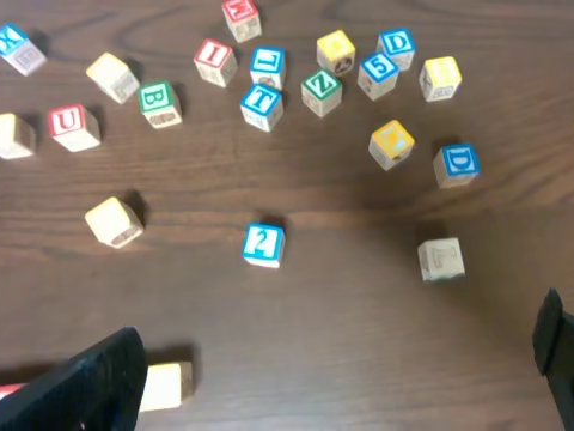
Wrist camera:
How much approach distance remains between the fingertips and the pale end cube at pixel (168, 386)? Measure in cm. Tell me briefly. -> Still 14.0 cm.
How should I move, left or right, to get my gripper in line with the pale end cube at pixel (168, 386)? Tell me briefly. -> Should be left.
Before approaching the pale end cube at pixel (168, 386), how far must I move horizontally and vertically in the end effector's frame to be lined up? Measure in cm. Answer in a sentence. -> Move the gripper 12.6 cm to the left and 17.1 cm down.
